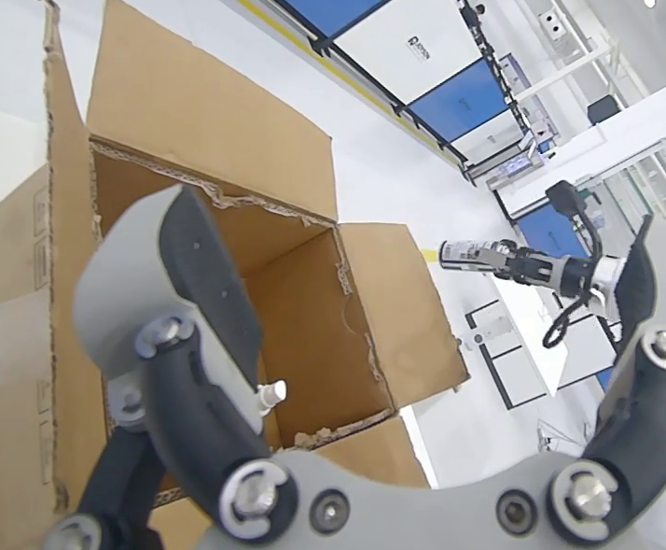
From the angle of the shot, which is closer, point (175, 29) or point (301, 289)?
point (301, 289)

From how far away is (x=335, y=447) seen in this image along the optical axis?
1.312ft

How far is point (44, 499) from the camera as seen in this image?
28.0 centimetres

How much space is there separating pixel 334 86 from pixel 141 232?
3286 mm

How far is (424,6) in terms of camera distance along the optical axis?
9.467 feet

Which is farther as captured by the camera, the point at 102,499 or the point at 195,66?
the point at 195,66

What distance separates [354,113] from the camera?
3.225m

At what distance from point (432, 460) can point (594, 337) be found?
5.362ft

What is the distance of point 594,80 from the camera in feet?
18.316

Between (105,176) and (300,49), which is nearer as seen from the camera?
(105,176)

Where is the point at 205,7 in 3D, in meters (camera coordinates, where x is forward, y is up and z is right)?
(2.078, 1.276, -0.628)

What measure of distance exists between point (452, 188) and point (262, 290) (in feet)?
14.879

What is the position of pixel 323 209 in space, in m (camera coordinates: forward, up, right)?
(0.548, 0.079, -0.012)

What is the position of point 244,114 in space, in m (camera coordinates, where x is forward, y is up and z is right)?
(0.452, 0.162, -0.090)

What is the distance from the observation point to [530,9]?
5.536m

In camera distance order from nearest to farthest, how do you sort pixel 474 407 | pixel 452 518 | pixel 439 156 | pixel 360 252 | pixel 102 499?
1. pixel 452 518
2. pixel 102 499
3. pixel 360 252
4. pixel 474 407
5. pixel 439 156

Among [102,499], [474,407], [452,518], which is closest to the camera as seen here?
[452,518]

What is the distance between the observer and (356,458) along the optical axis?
1.350 ft

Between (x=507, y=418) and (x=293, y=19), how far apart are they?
3.023m

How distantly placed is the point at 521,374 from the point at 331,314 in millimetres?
3049

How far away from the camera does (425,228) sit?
3435 millimetres

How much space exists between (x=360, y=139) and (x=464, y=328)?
153.7cm

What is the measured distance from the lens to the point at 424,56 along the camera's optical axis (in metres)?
3.415
